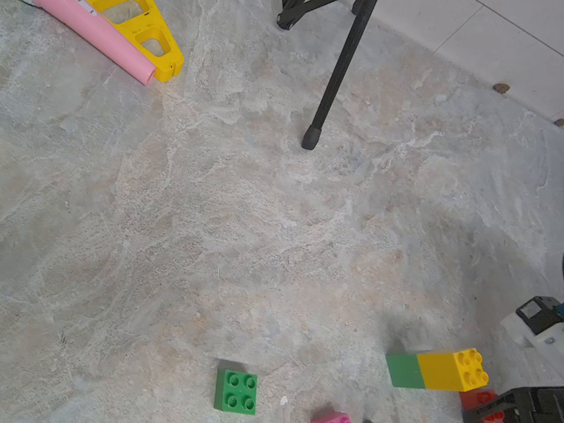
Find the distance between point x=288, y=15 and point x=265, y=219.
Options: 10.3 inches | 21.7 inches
10.3 inches
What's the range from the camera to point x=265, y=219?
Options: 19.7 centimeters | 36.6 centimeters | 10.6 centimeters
36.6 centimeters
